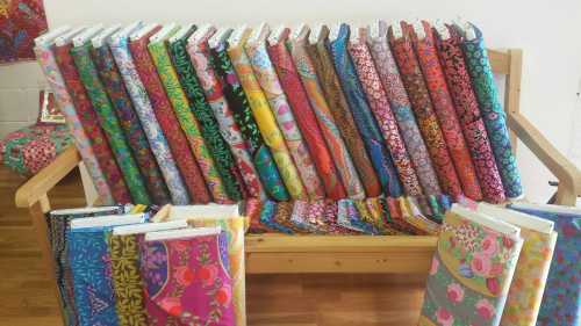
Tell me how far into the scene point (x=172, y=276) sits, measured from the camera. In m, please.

2.3 metres

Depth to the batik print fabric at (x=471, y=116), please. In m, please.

2.6 metres

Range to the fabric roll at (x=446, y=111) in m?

2.6 metres

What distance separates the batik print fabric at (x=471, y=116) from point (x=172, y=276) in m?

1.0 metres

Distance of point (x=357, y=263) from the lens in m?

2.6 metres

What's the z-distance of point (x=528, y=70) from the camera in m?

2.9 metres

